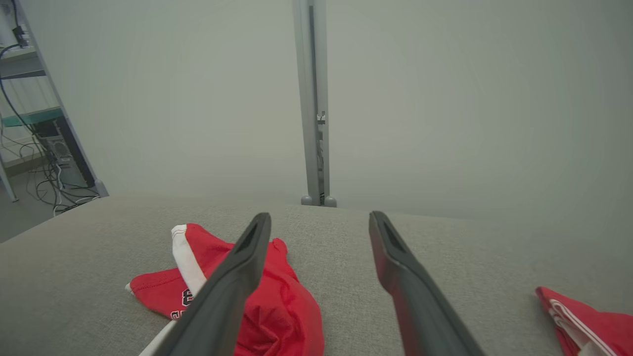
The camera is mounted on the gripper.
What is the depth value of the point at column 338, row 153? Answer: 0.716 m
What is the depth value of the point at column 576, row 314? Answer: 0.216 m
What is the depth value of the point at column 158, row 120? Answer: 0.816 m
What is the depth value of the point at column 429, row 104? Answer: 0.585 m
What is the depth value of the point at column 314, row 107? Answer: 0.669 m
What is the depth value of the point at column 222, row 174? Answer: 0.852 m
